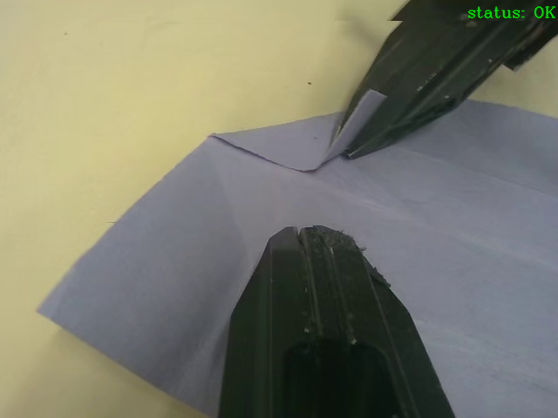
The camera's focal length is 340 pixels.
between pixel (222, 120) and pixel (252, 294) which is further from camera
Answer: pixel (222, 120)
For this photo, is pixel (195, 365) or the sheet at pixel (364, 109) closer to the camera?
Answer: pixel (195, 365)
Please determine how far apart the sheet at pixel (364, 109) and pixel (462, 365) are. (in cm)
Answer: about 7.7 centimeters
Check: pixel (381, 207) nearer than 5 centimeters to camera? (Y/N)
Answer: N
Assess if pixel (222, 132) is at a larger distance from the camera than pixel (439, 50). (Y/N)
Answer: Y
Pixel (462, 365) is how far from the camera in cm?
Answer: about 8.5 centimeters
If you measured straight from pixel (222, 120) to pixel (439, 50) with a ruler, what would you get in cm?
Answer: about 7.5 centimeters
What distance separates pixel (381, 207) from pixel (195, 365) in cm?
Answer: about 7.0 centimeters
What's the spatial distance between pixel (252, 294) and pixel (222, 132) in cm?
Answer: about 7.4 centimeters
